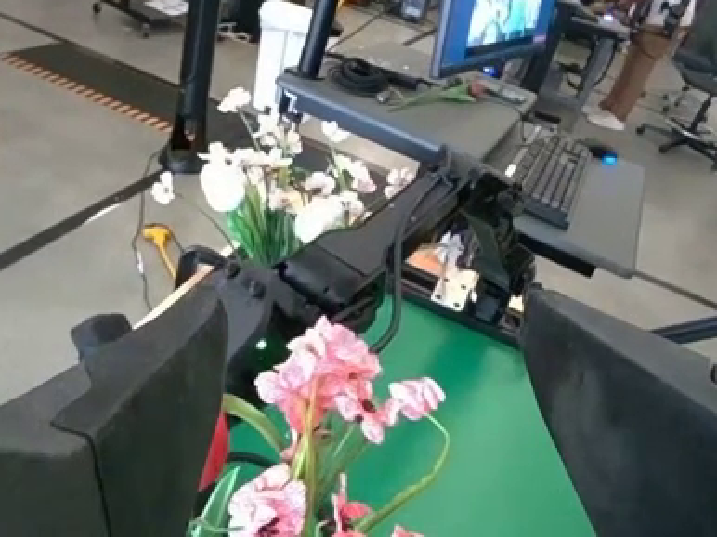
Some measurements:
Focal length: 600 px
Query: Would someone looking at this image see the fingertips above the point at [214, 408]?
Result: yes
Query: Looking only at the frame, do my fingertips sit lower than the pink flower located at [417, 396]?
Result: no
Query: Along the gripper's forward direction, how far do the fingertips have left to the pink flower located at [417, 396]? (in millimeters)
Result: 131 millimeters
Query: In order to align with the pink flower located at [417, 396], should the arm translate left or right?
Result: right
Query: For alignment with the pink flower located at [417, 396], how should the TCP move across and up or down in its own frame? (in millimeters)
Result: right by 31 millimeters and down by 119 millimeters
